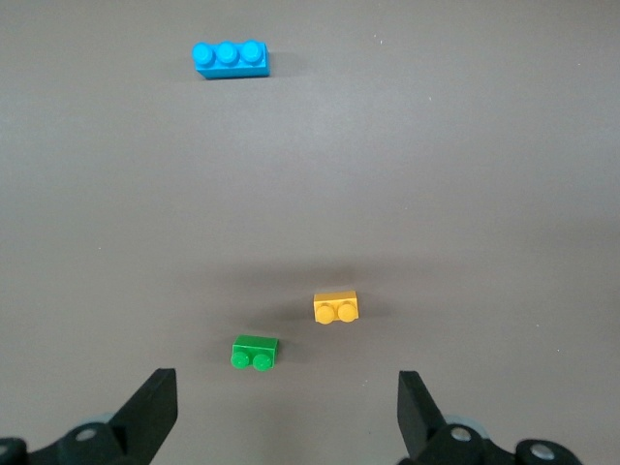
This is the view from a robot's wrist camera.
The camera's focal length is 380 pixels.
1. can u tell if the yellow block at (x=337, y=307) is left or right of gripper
right
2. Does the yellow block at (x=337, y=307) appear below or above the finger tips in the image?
above
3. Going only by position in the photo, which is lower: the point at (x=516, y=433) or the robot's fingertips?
the point at (x=516, y=433)
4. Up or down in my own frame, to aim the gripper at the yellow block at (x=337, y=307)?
down
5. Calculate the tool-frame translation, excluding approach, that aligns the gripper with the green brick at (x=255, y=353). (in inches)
left 2.8 in, then down 5.3 in
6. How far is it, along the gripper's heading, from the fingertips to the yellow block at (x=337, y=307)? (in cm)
about 36.9 cm
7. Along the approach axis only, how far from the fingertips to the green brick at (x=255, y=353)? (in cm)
about 35.6 cm
